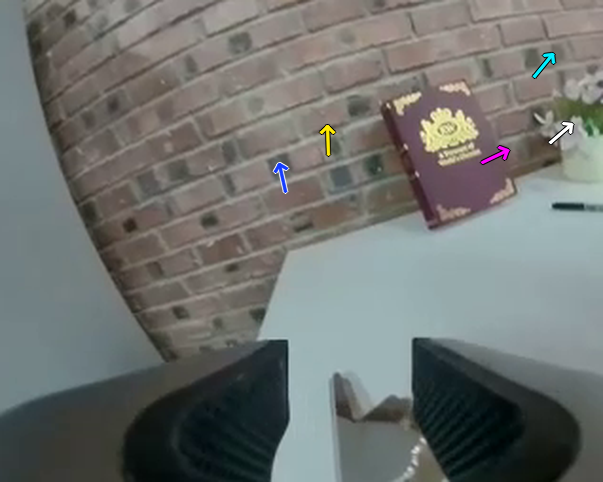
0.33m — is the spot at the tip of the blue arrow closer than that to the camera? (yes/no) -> No
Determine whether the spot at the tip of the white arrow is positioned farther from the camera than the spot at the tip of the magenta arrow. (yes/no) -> No
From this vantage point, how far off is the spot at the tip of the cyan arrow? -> Roughly 0.361m
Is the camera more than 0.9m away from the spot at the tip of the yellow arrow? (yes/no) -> No
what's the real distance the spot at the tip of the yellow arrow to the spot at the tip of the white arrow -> Roughly 0.410m
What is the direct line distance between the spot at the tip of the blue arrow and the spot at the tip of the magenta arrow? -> Roughly 0.456m
